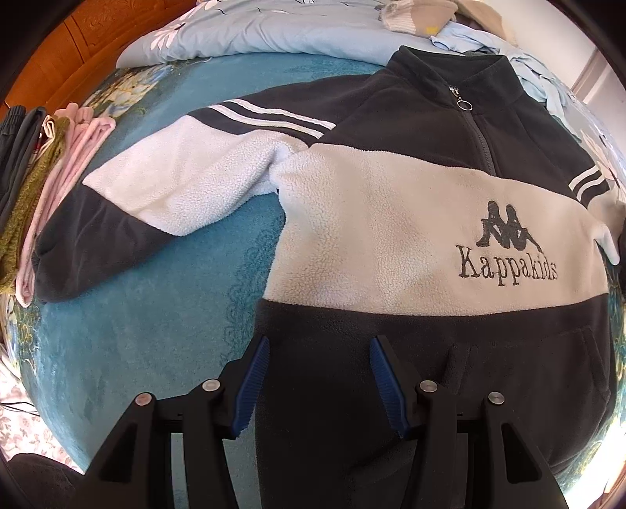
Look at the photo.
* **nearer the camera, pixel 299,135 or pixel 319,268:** pixel 319,268
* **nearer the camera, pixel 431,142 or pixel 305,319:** pixel 305,319
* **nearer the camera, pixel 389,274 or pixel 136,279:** pixel 389,274
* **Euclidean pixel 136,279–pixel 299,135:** 188 millimeters
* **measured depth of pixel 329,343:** 121 millimeters
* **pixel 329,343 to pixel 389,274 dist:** 49 millimeters
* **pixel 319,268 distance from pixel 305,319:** 28 millimeters
